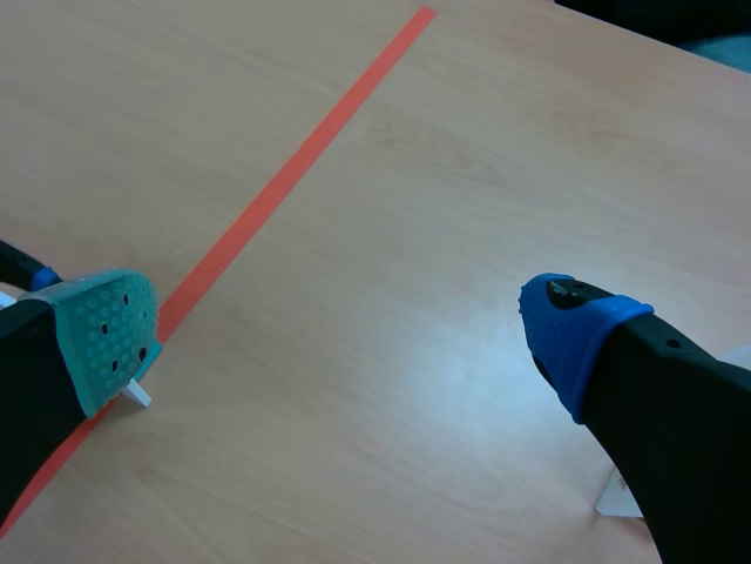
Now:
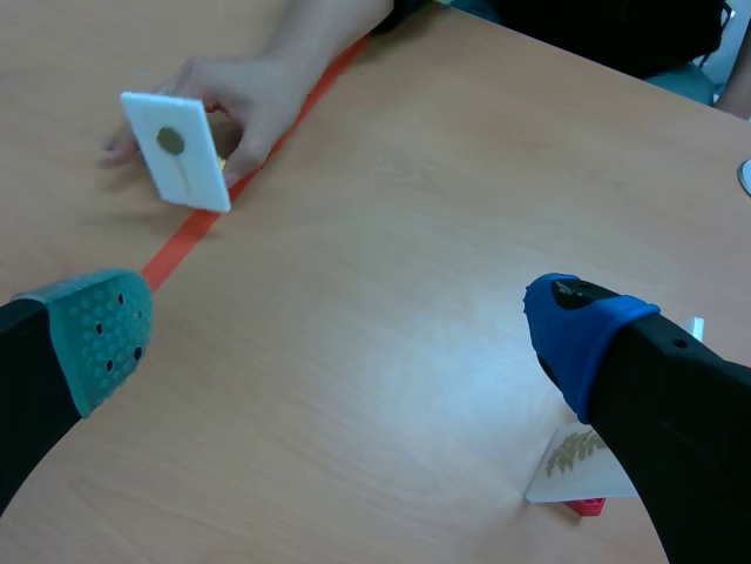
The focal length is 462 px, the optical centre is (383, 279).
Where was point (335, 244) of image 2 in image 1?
[394, 236]
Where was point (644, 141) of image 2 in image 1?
[725, 129]
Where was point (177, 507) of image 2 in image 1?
[238, 499]
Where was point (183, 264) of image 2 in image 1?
[242, 253]
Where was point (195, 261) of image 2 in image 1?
[253, 250]
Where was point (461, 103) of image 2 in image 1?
[525, 89]
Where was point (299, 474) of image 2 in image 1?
[359, 472]
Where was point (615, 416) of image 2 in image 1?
on the gripper
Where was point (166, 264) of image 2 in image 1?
[224, 253]
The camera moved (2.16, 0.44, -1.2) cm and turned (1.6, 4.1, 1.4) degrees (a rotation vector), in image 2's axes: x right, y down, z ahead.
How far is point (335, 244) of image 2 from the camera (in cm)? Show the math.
In image 1: (394, 236)
Lens distortion: small
Without the rotation = (394, 236) rotated by (-1.6, -4.1, -1.4) degrees = (360, 249)
Shift in x = 360 - 335 = 25 px
Pixels from centre = 360 - 383 = -23 px
Depth = (focal length * move right - pixels from centre * move ahead) / shift = (462 * 2.16 - (-23) * (-1.2)) / 25 = (997.92 - 27.6) / 25 = 970.32 / 25 = 38.8 cm
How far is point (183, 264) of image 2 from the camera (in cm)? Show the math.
In image 1: (242, 253)
Lens distortion: small
Without the rotation = (242, 253) rotated by (-1.6, -4.1, -1.4) degrees = (205, 269)
Shift in x = 205 - 183 = 22 px
Pixels from centre = 205 - 383 = -178 px
Depth = (focal length * move right - pixels from centre * move ahead) / shift = (462 * 2.16 - (-178) * (-1.2)) / 22 = (997.92 - 213.6) / 22 = 784.32 / 22 = 35.7 cm
